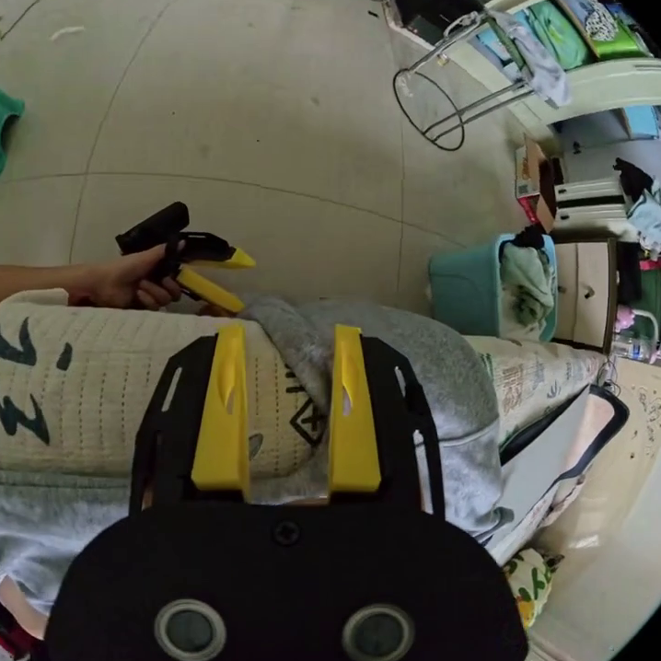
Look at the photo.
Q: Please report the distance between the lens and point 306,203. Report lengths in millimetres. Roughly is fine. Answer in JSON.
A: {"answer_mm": 681}
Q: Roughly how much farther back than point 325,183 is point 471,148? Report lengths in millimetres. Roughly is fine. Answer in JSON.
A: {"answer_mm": 302}
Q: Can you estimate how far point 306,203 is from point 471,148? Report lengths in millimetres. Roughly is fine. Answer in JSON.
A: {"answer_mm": 1000}
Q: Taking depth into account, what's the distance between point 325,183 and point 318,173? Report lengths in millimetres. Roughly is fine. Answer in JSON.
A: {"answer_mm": 38}
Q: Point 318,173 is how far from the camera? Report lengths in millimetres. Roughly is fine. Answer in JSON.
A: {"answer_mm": 687}
